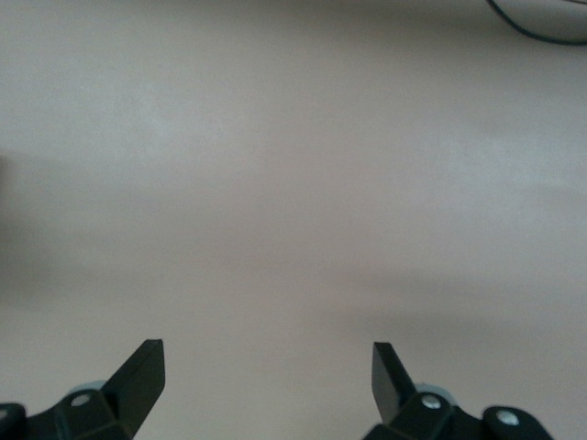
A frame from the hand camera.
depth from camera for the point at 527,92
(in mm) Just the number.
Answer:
555
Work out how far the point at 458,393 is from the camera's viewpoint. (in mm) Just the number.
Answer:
598
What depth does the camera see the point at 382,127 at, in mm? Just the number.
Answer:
559
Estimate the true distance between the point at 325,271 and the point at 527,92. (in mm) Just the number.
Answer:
429
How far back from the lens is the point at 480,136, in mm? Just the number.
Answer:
561
